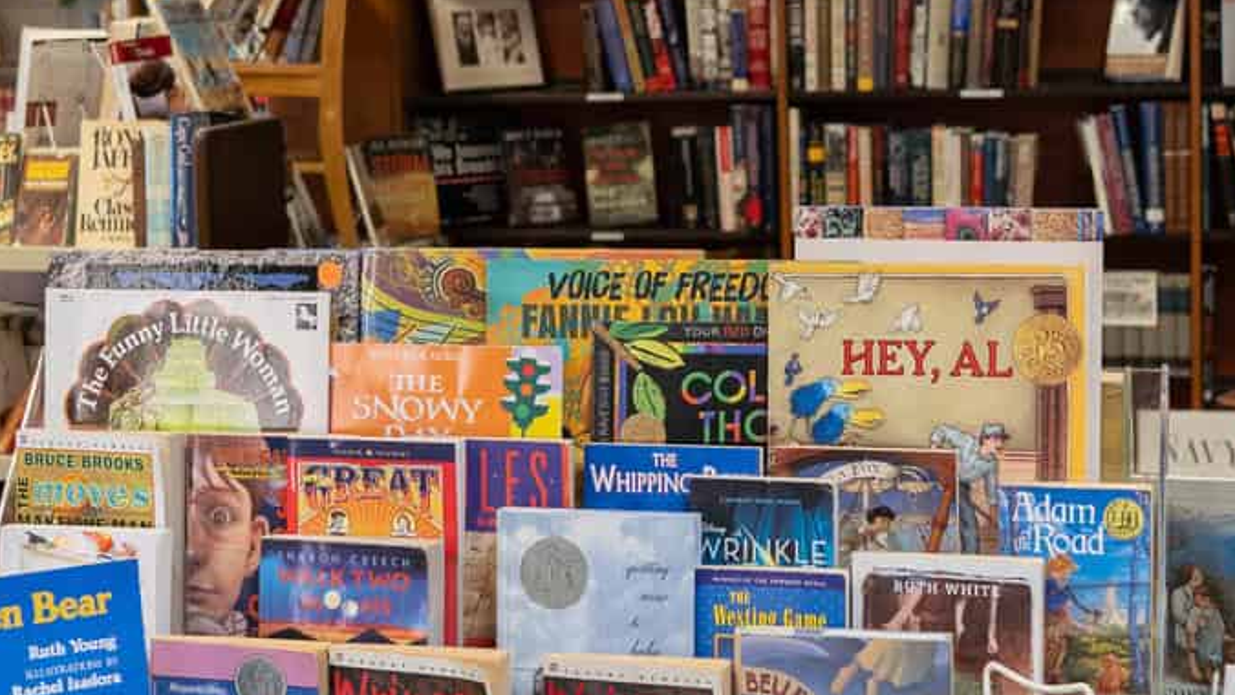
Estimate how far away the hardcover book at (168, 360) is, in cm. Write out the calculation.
Opposite edges: (41, 358), (330, 361)
Real size ≈ 26.5 cm
Apparent size = √((330 - 41)² + (361 - 358)²) = 289 px
Focal length ≈ 2120 px
Distance from the camera = focal length · real size / apparent size = 2120 · 26.5 / 289 = 194.4 cm
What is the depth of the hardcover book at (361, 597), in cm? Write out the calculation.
Opposite edges: (256, 589), (443, 597)
Real size ≈ 15.1 cm
Apparent size = √((443 - 256)² + (597 - 589)²) = 187 px
Distance from the camera = focal length · real size / apparent size = 2120 · 15.1 / 187 = 171.2 cm
